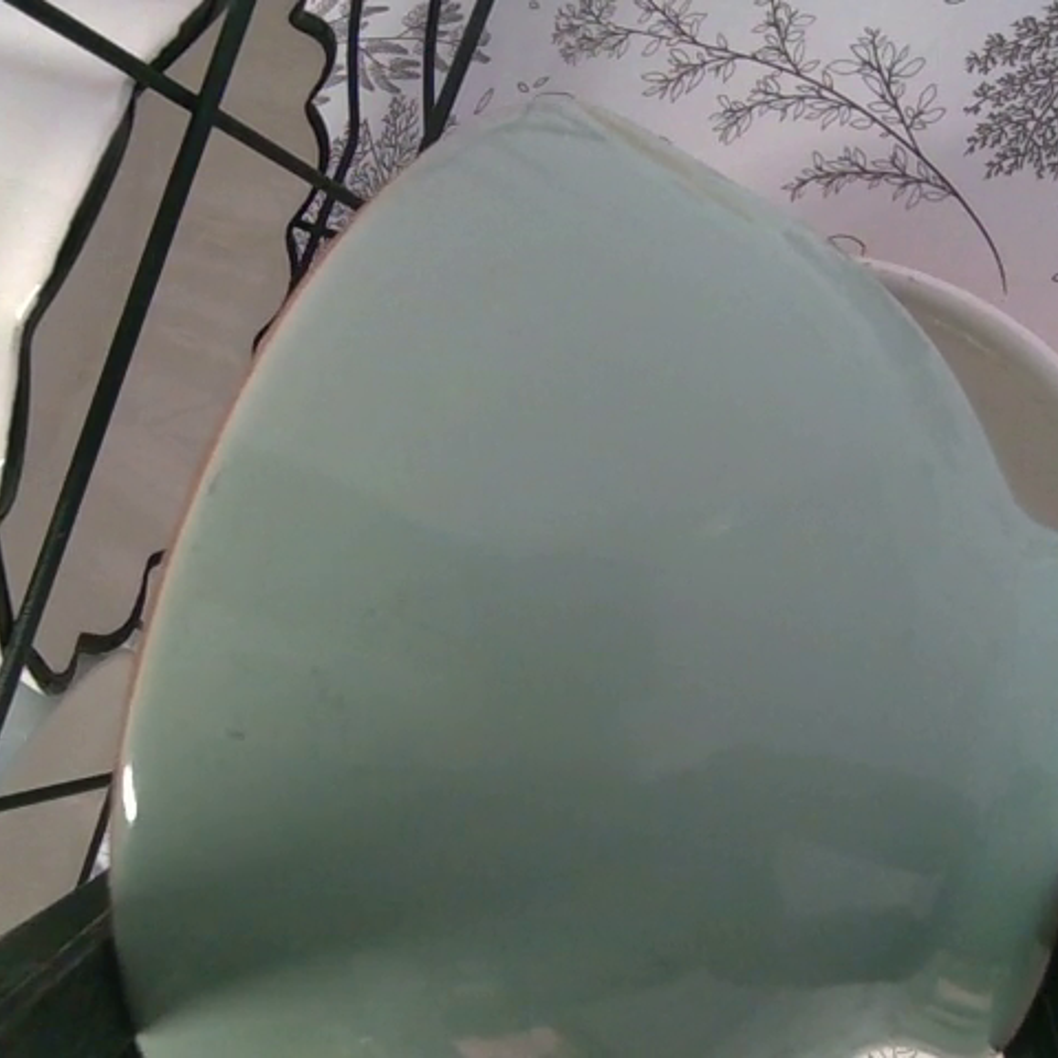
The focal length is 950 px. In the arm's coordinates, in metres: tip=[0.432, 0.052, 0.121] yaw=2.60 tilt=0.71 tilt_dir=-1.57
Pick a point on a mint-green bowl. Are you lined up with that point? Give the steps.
Mint-green bowl: pixel (609, 596)
Spot straight below the gripper: (594, 874)
Gap right in the picture: about 0.012 m
Gap up in the picture: about 0.026 m
Picture right, in the arm's axes = (cos(yaw), sin(yaw)) = (cos(2.60), sin(2.60)) = (-0.857, 0.516)
Picture up, in the arm's axes = (-sin(yaw), cos(yaw)) = (-0.516, -0.857)
Move = gap right * picture right + gap up * picture up = 0.012 * (-0.857, 0.516) + 0.026 * (-0.516, -0.857) = (-0.024, -0.016) m
Goal = tip + move = (0.432, 0.052) + (-0.024, -0.016) = (0.408, 0.036) m
Length of the move = sqrt((-0.024)^2 + (-0.016)^2) = 0.029 m
Lined up (within 0.02 m)? 0.029 >= 0.02, so no
